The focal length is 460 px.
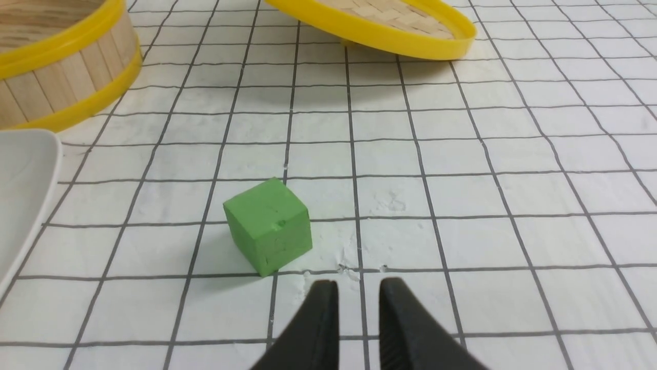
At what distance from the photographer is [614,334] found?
0.232m

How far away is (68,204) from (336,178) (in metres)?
0.174

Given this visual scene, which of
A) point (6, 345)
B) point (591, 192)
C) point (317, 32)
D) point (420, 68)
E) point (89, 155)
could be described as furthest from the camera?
point (317, 32)

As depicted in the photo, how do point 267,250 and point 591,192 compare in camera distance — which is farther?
point 591,192

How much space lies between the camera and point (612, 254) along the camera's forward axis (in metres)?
0.269

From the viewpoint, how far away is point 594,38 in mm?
463

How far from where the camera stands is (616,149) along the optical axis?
33.8cm

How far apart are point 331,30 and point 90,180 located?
0.199 m

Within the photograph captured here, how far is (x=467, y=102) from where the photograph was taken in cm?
38.3

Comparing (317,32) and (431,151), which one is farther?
(317,32)

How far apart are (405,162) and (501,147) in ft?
0.239

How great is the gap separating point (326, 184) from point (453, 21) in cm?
25.3

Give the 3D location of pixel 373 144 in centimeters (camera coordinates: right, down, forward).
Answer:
(2.6, -3.7, 34.5)

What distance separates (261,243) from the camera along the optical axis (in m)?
0.238

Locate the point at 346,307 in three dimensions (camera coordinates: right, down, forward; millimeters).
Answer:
(4, 60, 244)

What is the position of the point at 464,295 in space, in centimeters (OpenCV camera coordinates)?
(6.7, 5.4, 24.9)

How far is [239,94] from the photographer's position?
393 millimetres

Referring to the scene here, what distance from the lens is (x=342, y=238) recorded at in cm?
27.8

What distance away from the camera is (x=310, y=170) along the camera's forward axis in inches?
12.74

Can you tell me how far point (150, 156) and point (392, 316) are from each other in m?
0.286

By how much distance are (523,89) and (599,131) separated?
0.238 feet

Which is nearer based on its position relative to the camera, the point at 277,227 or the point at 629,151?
the point at 277,227

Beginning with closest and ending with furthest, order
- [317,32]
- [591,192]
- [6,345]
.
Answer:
[6,345]
[591,192]
[317,32]
